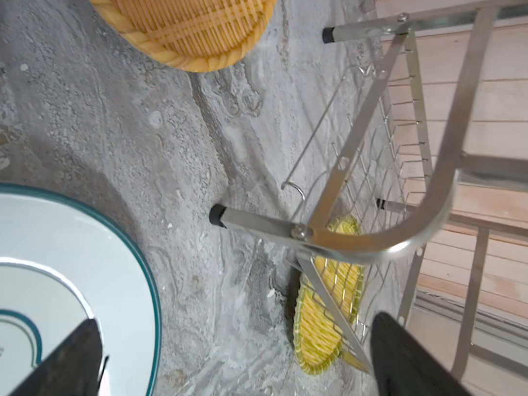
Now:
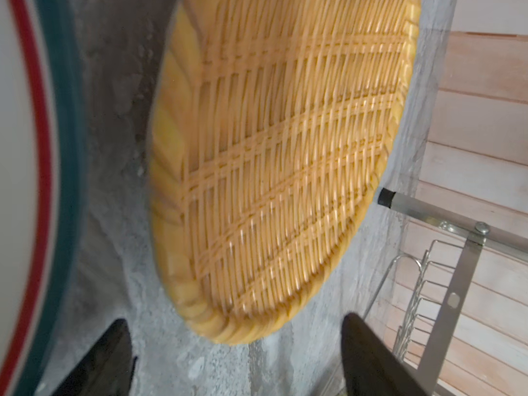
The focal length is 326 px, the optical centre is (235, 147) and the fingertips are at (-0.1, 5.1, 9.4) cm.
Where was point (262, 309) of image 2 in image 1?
[185, 51]
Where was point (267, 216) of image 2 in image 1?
out of view
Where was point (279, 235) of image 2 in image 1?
[185, 6]
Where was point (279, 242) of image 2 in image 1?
[187, 11]
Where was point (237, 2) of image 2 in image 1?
out of view
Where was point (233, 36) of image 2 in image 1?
out of view
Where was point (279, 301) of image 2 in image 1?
[201, 54]
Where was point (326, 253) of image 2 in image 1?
[242, 35]
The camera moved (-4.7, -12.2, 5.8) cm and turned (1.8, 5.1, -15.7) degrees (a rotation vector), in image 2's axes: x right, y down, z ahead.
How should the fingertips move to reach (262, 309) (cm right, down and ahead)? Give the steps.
In image 1: (185, 51)
Lens distortion: small
With the camera's turn undone = (185, 51) rotated by (-1.8, -5.1, 15.7) degrees = (183, 47)
Shift in y = 47 - 309 = -262 px
Pixels from centre = 47 - 147 = -100 px
Depth = (focal length * move down - pixels from centre * move ahead) / shift = (326 * (-12.2) - (-100) * 5.8) / (-262) = (-3977.2 - (-580)) / (-262) = -3397.2 / (-262) = 13.0 cm
Right of the camera: about 1.1 cm
Down from the camera: about 6.0 cm
Offset = (right, down, depth) - fingertips = (1.1, 6.0, 13.0) - (-0.1, 5.1, 9.4) = (1.2, 0.9, 3.6) cm
Between the fingers? no
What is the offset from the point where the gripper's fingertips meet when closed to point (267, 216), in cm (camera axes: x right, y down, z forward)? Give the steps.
In image 1: out of view, so can't triangulate
Depth by eye: about 13.4 cm
Right of the camera: about 1.3 cm
Down from the camera: about 2.6 cm
Offset = (right, down, depth) - fingertips = (1.3, 2.6, 13.4) - (-0.1, 5.1, 9.4) = (1.4, -2.5, 4.0) cm
Between the fingers? no
